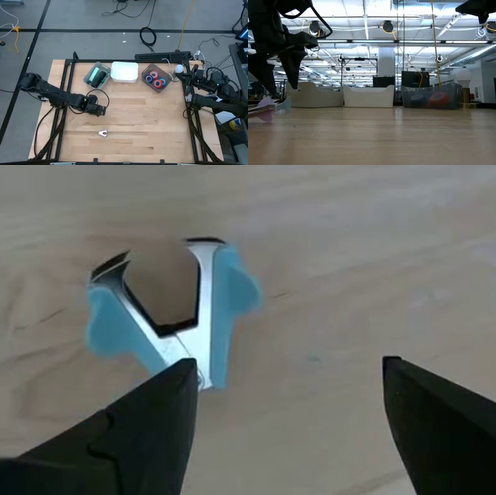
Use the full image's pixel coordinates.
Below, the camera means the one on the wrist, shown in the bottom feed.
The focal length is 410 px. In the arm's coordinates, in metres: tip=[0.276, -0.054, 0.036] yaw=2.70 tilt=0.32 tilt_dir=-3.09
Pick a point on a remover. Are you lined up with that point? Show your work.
Remover: pixel (204, 309)
Going straight down, the gripper lands at: (245, 328)
Gap right in the picture ~ -0.017 m
Gap up in the picture ~ 0.013 m
Picture right, in the arm's axes = (cos(yaw), sin(yaw)) = (cos(2.70), sin(2.70)) = (-0.904, 0.427)
Picture up, in the arm's axes = (-sin(yaw), cos(yaw)) = (-0.427, -0.904)
Move = gap right * picture right + gap up * picture up = -0.017 * (-0.904, 0.427) + 0.013 * (-0.427, -0.904) = (0.010, -0.019) m
New position = tip + move = (0.276, -0.054) + (0.010, -0.019) = (0.286, -0.073) m
Distance to move = sqrt(0.010**2 + (-0.019)**2) = 0.021 m
Lined up (within 0.02 m)? 0.021 >= 0.02, so no
